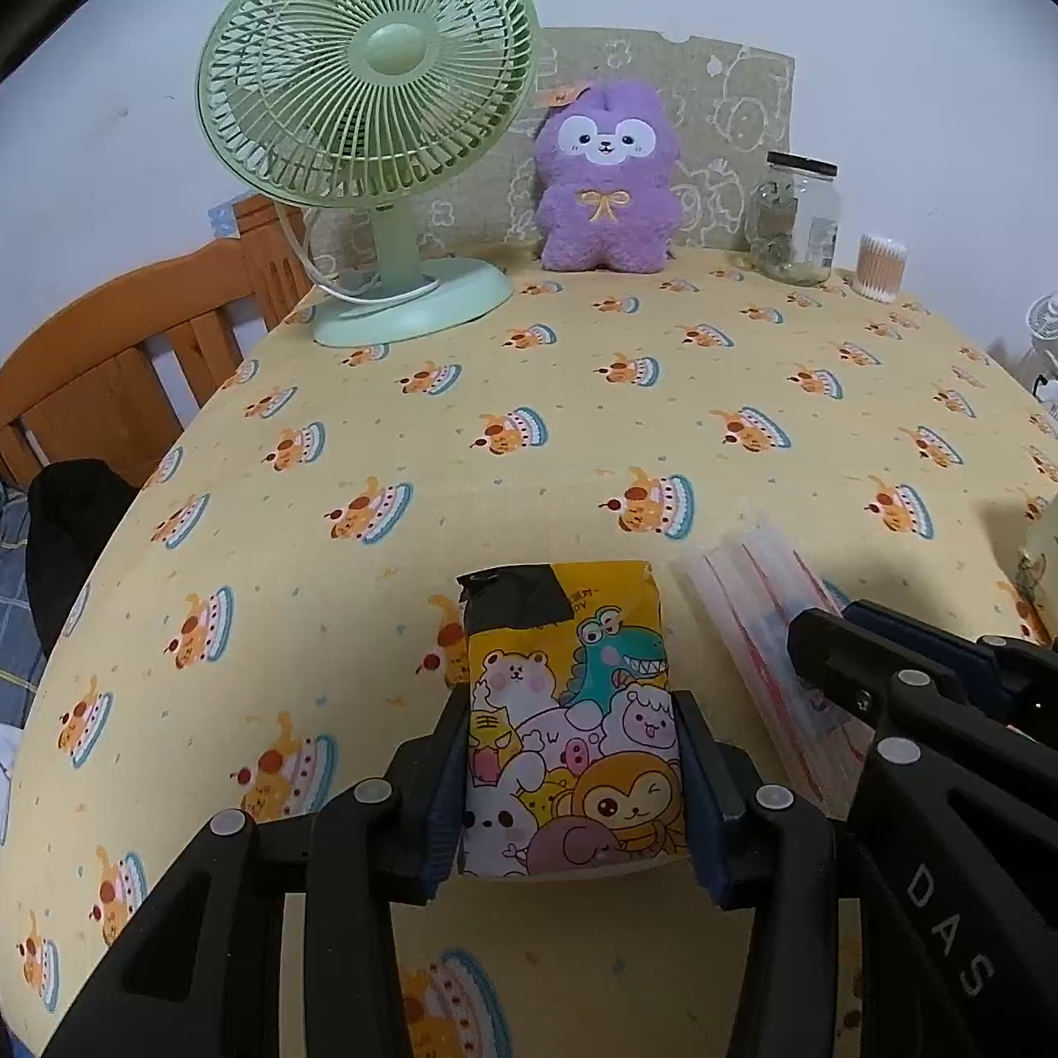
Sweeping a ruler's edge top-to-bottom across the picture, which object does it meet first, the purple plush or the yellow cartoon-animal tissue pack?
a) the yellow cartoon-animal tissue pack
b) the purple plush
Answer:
b
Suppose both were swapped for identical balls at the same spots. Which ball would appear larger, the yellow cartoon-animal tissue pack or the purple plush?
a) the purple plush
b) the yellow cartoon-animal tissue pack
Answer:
b
